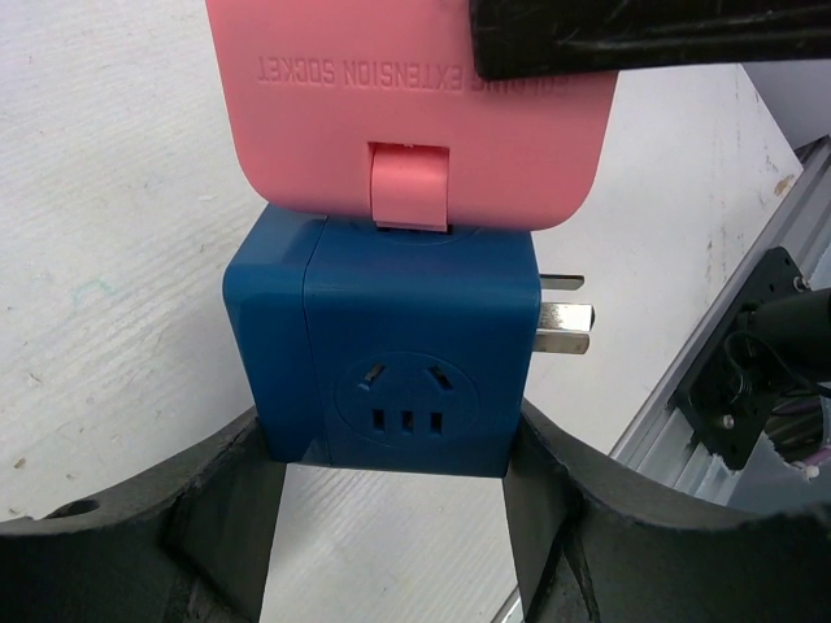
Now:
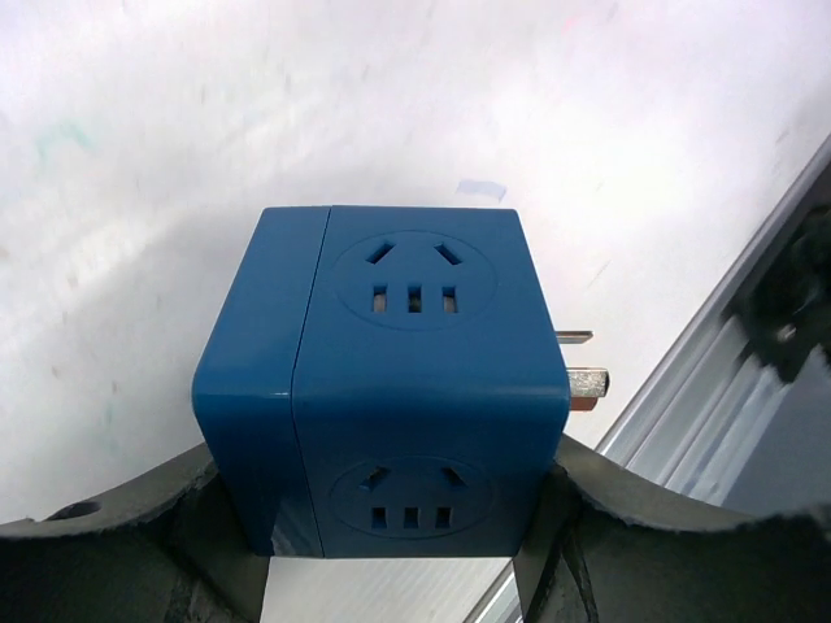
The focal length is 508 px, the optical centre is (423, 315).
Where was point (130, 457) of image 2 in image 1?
hidden
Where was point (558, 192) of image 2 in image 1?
hidden
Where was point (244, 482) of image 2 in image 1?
on the gripper
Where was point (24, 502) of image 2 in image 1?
hidden
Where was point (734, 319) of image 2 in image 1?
[678, 410]
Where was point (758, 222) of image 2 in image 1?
[695, 320]
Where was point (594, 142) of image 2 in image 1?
hidden
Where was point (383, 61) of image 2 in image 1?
hidden
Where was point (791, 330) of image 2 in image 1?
[730, 420]
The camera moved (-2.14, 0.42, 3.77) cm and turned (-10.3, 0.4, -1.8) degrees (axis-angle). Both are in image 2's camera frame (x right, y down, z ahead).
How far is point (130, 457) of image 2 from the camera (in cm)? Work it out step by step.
Same point in image 1: hidden, so can't triangulate
Depth ≈ 15.5 cm
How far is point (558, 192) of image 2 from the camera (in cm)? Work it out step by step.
Same point in image 1: hidden, so can't triangulate
Depth ≈ 24.3 cm
